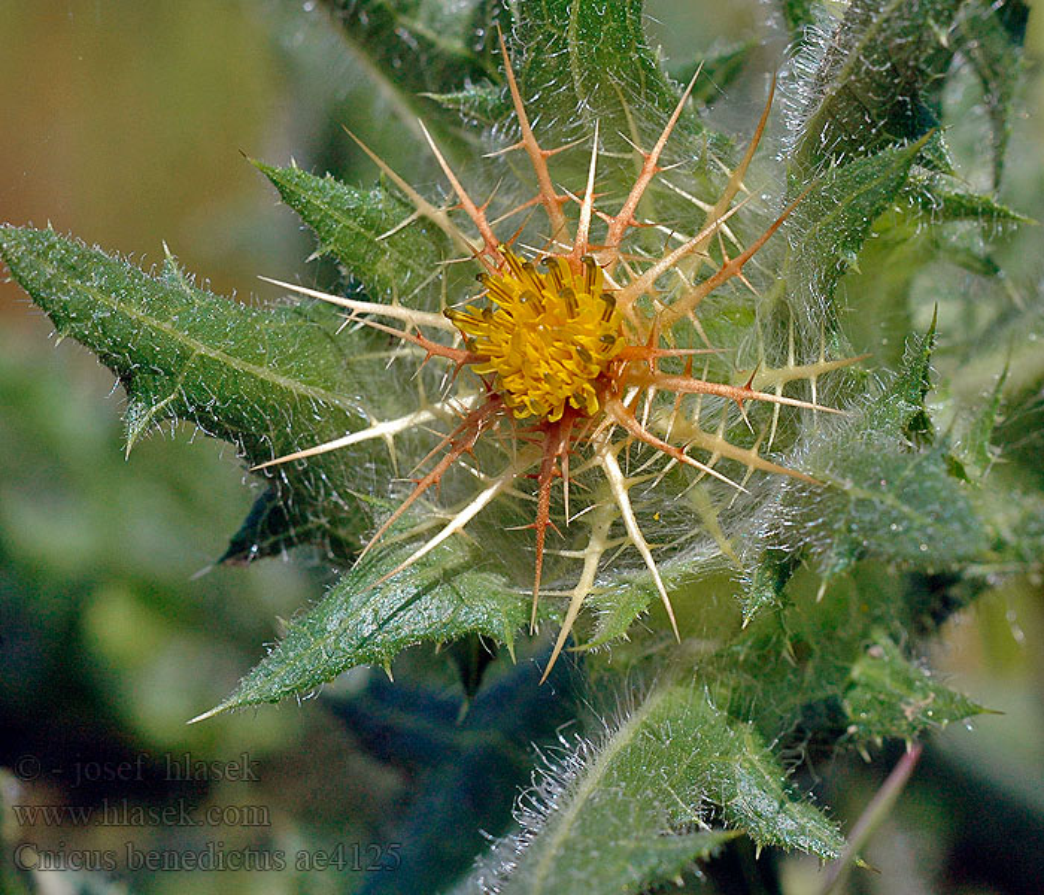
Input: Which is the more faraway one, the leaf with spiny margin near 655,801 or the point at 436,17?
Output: the point at 436,17
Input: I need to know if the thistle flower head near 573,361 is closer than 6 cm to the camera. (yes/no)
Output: no
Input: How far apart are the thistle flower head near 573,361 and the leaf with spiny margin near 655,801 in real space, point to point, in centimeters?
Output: 2.7 cm
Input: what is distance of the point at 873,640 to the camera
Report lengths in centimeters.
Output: 10.4 cm
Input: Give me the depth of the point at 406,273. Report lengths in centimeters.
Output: 10.5 cm
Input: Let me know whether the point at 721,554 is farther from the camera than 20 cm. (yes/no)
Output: no
